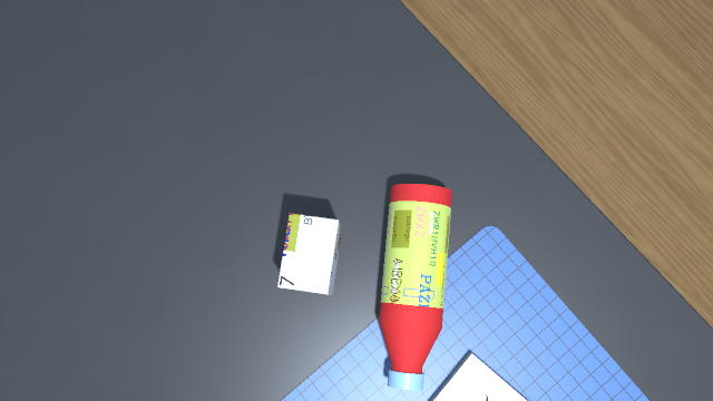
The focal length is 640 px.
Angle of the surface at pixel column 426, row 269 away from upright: 75°
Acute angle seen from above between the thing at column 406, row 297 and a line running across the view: 84°
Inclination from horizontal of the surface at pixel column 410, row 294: 9°
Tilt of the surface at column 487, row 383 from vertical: 90°
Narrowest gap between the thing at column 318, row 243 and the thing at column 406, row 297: 0.040 m
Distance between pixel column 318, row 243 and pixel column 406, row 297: 0.089 m
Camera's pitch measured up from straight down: 9°
